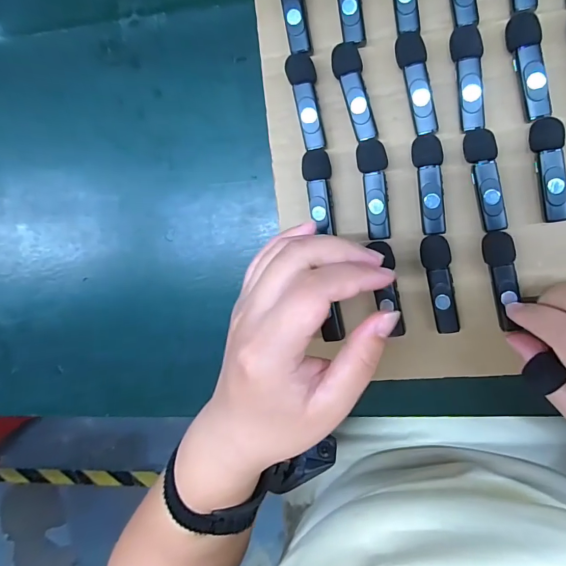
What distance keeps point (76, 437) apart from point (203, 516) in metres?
1.281

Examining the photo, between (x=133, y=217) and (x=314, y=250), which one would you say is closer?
(x=314, y=250)

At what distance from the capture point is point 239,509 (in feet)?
0.878

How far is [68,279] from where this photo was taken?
0.400 meters

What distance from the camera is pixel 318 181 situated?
0.257 metres

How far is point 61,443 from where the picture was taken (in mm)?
1373

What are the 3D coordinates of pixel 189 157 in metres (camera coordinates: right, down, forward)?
(-0.080, -0.114, 0.349)

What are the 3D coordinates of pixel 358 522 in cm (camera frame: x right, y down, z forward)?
(4.7, 13.7, 24.1)

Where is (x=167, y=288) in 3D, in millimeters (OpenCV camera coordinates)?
(-101, 1, 379)

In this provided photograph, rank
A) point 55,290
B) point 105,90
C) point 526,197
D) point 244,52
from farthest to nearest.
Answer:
point 55,290 → point 105,90 → point 244,52 → point 526,197

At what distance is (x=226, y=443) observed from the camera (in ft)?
0.720

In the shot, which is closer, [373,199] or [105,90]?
[373,199]

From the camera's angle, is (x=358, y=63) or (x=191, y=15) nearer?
(x=358, y=63)

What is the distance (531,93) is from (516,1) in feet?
0.194

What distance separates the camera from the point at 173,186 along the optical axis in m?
0.359

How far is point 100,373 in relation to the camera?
40.8 centimetres

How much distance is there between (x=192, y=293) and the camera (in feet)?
1.220

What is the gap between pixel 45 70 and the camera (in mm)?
372

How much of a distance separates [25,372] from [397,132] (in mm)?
413

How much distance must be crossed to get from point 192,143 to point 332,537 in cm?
30.7

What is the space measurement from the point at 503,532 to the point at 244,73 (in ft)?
1.187

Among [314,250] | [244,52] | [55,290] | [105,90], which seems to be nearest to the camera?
[314,250]

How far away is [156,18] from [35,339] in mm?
317
